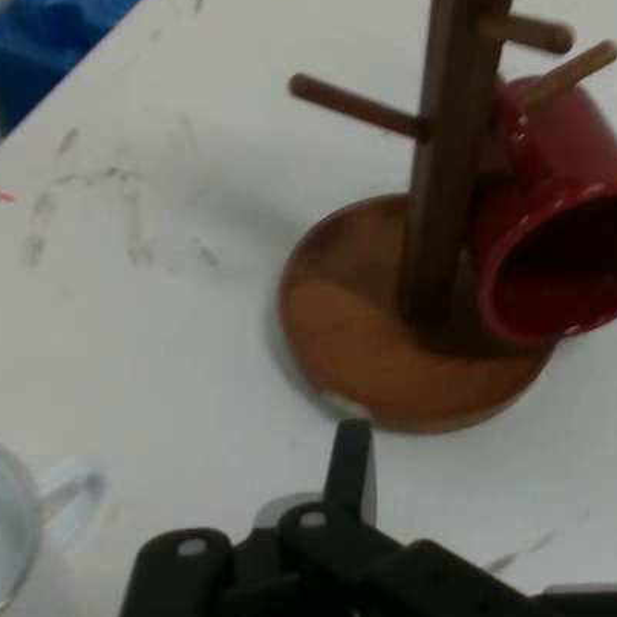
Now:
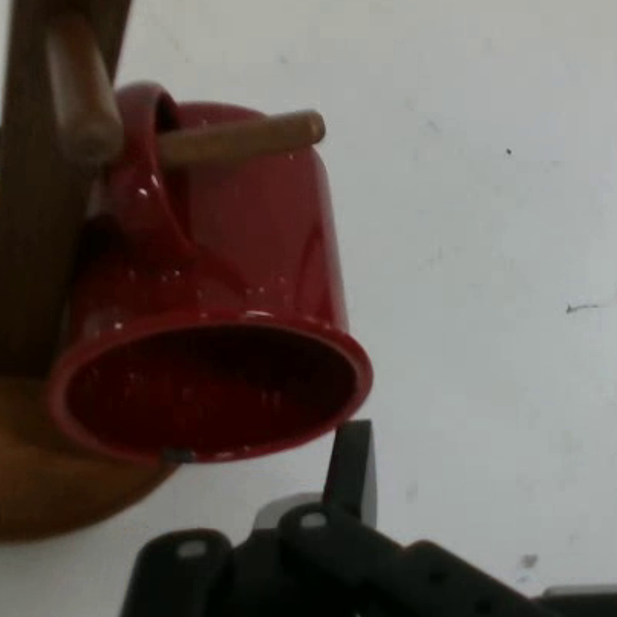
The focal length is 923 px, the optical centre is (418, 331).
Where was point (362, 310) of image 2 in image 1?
out of view
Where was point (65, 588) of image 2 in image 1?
[505, 449]
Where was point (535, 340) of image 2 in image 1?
out of view
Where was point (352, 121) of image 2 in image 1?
hidden
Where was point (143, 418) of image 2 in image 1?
[526, 312]
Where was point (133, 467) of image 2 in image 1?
[522, 358]
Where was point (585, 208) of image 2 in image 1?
out of view
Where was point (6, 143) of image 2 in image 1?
[438, 120]
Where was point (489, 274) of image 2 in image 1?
out of view
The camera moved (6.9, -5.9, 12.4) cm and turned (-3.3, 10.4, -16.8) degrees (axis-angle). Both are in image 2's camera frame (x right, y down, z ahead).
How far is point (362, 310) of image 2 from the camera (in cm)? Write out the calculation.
Same point in image 1: out of view, so can't triangulate
Depth by eye ≈ 43.2 cm
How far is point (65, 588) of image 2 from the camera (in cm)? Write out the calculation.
Same point in image 1: (505, 449)
Lens distortion: small
Without the rotation = (505, 449) rotated by (3.3, -10.4, 16.8) degrees = (309, 392)
Shift in x = 309 - 65 = 244 px
Pixels from centre = 309 - 418 = -109 px
Depth = (focal length * move right - pixels from centre * move ahead) / shift = (923 * 6.9 - (-109) * 12.4) / 244 = (6368.7 - (-1351.6)) / 244 = 7720.3 / 244 = 31.6 cm
